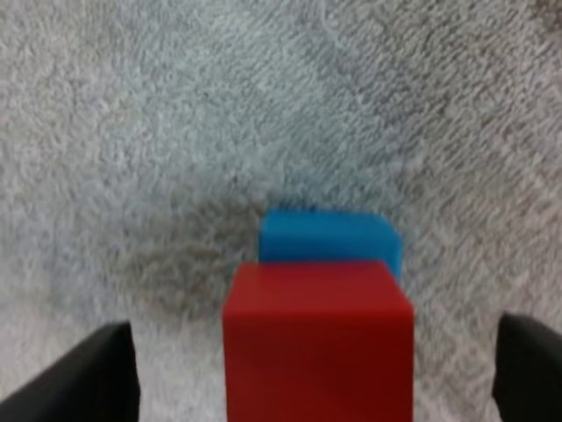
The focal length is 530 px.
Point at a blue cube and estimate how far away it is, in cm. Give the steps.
Position in the image: (329, 237)
Opposite edges: (260, 229), (401, 249)
Apparent size = √((401 - 260)² + (249 - 229)²) = 142 px
Real size ≈ 4.3 cm
Distance from the camera = focal length · real size / apparent size = 530 · 4.3 / 142 = 16.0 cm
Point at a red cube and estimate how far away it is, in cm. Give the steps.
Position in the image: (316, 338)
Opposite edges: (224, 341), (414, 341)
Apparent size = 414 - 224 = 190 px
Real size ≈ 4.3 cm
Distance from the camera = focal length · real size / apparent size = 530 · 4.3 / 190 = 12.0 cm
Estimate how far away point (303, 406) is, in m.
0.12
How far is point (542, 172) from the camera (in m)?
0.18
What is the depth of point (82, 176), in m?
0.18
